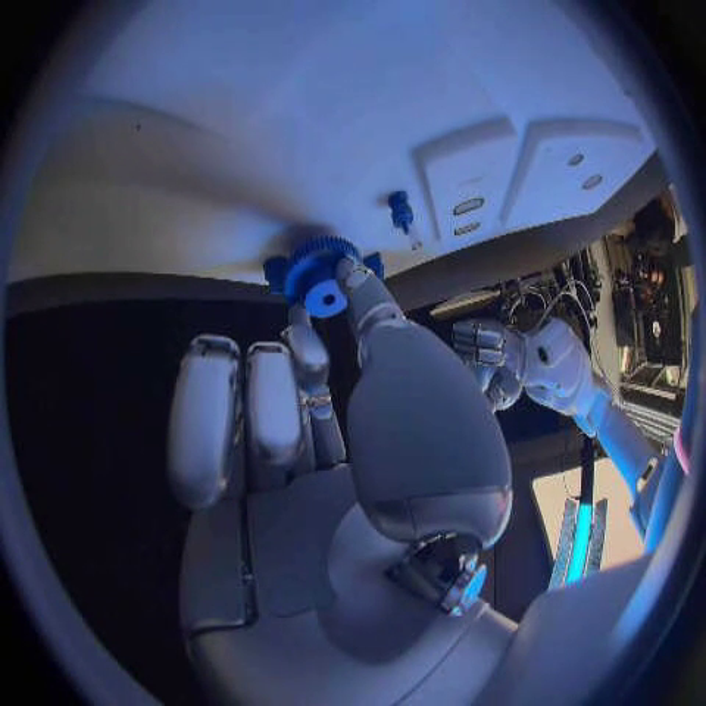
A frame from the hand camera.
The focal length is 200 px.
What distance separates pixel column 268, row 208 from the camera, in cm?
About 9.4 cm
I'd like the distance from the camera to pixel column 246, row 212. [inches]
About 3.6 in
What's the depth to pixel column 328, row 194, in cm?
About 9.8 cm
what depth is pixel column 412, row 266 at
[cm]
About 24.2 cm
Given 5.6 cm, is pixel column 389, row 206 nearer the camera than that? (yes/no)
No
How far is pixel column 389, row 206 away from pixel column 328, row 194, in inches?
About 1.7 in
